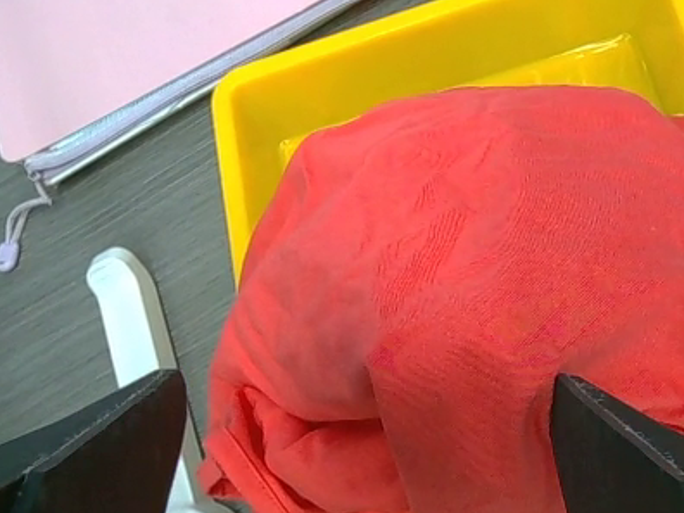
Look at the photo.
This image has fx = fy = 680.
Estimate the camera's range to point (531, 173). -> 18 centimeters
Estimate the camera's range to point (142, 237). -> 44 centimeters
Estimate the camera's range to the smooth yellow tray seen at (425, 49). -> 37 centimeters
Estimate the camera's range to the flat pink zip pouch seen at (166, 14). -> 46 centimeters
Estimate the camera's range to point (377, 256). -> 18 centimeters
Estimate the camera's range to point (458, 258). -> 17 centimeters
